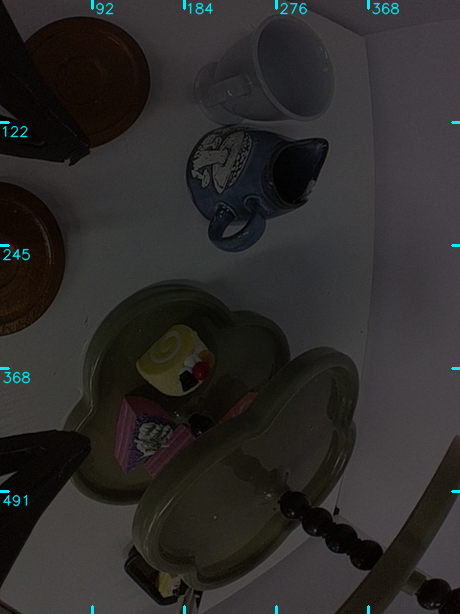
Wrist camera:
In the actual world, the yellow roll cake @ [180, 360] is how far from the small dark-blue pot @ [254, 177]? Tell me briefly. Roughly 152 mm in a straight line.
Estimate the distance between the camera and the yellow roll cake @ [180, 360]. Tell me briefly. Its depth is about 259 mm.
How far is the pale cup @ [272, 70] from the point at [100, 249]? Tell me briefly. They're about 212 mm apart.
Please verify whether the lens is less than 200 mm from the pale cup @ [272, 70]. nope
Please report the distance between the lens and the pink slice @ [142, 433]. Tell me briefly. Roughly 265 mm from the viewpoint.
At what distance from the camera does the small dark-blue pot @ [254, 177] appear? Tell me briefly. Maybe 228 mm.
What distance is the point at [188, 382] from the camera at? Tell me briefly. Somewhere near 265 mm.
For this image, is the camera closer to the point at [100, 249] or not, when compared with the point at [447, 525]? yep
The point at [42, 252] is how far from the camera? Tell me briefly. 206 mm from the camera.
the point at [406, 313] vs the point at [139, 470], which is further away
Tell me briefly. The point at [406, 313] is further.
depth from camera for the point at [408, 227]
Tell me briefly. About 453 mm from the camera.
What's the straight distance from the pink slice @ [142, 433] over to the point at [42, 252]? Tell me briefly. Roughly 173 mm.
